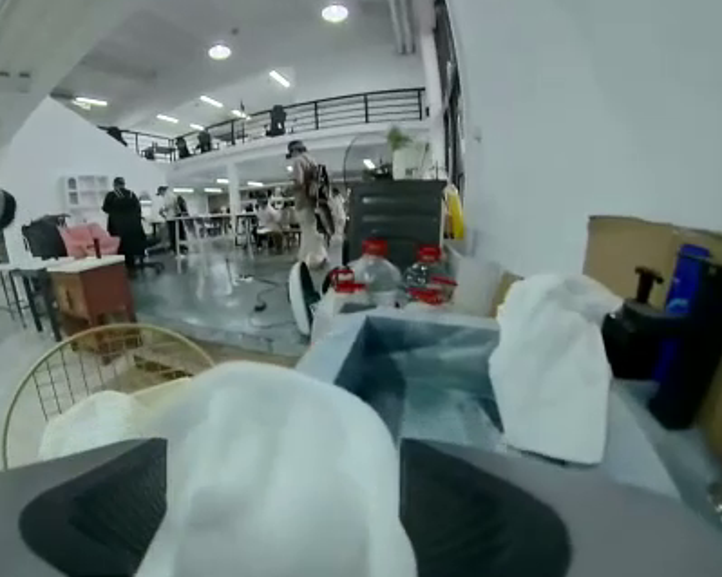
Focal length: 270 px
the spot at x=351, y=89 or the spot at x=494, y=169 nearer to camera
spot at x=494, y=169
the spot at x=379, y=283 or the spot at x=111, y=245 nearer to camera
spot at x=379, y=283
the spot at x=107, y=362 or the spot at x=190, y=295 nearer to camera
spot at x=107, y=362
How much is the distance from the spot at x=111, y=245 to the spot at x=190, y=295, in meters? Leave out the unit.
1.78
Estimate how far from the lens the spot at x=42, y=279 is. Give it in meters. Leave out the unit.
1.30
So how far is the spot at x=42, y=279 from the spot at x=107, y=362, in meters? Leave out the unit.
1.11
